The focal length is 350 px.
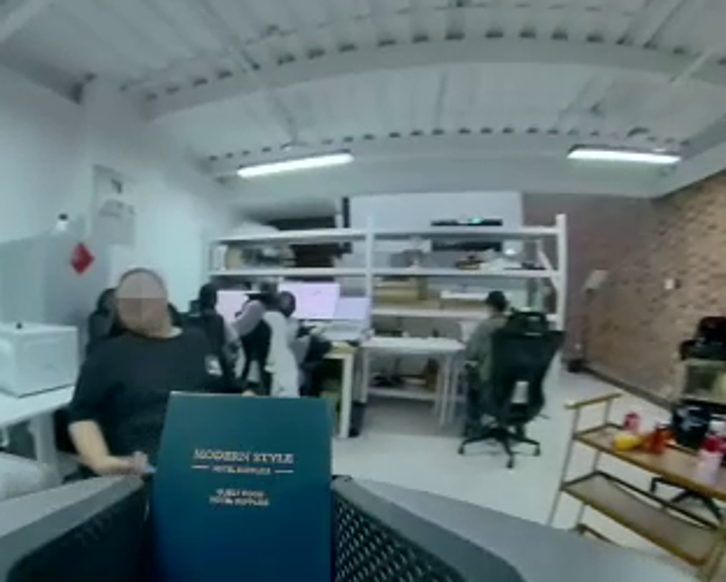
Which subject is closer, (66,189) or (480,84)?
(66,189)

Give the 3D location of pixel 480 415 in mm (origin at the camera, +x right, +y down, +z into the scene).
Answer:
(1165, 1153, 3404)

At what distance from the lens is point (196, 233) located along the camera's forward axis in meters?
4.613

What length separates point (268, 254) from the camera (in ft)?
17.746

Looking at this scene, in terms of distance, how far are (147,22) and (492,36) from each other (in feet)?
9.508

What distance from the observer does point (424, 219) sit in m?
6.393

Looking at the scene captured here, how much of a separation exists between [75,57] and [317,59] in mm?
2285

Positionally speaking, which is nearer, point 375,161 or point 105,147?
point 105,147

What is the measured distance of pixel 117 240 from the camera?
2946 millimetres

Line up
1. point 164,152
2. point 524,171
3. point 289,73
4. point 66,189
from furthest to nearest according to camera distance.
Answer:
1. point 524,171
2. point 164,152
3. point 289,73
4. point 66,189

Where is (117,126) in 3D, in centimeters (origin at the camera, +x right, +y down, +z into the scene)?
(-245.6, -185.1, 290.3)

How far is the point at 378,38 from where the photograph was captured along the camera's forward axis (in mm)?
2862

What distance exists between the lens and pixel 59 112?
2254 millimetres

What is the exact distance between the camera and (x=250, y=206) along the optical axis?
18.891ft

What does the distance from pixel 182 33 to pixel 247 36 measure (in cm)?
56.4

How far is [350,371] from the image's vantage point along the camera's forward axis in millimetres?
3330

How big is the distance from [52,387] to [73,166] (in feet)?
8.465

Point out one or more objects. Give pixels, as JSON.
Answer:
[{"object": "box", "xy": [243, 524]}]
